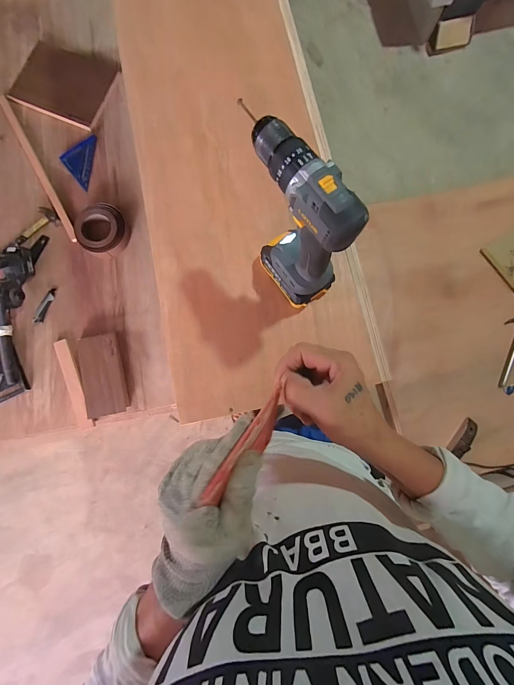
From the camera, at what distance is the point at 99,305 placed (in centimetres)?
119.6

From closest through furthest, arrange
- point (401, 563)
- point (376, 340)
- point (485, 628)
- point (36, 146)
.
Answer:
point (485, 628), point (401, 563), point (376, 340), point (36, 146)

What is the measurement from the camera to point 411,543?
25.7 centimetres

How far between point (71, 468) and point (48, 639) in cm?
67.3

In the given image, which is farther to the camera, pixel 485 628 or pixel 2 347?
pixel 2 347

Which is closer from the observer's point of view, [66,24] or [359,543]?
[359,543]

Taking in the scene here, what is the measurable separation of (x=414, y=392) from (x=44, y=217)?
5.353 ft

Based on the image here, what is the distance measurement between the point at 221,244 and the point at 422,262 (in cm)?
108.5

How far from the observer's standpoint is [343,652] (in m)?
0.168

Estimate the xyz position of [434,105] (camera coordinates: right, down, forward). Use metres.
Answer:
(0.856, -1.142, 1.470)

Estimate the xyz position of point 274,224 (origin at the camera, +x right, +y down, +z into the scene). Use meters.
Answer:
(0.030, -0.200, 0.517)

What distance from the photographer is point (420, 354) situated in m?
1.279

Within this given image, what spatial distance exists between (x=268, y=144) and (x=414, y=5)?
186.2cm

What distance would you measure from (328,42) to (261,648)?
216.1cm

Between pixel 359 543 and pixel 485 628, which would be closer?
pixel 485 628

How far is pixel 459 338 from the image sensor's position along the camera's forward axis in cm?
127.1

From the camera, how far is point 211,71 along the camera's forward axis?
0.572 m

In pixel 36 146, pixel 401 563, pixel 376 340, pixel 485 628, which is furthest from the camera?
pixel 36 146

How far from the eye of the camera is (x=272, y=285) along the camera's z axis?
19.81 inches

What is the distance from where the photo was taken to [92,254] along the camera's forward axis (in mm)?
1200

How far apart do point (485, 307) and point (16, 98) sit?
2081 millimetres

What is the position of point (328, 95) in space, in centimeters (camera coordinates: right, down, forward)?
(33.5, -116.6, 143.8)

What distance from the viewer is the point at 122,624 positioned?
0.276 m
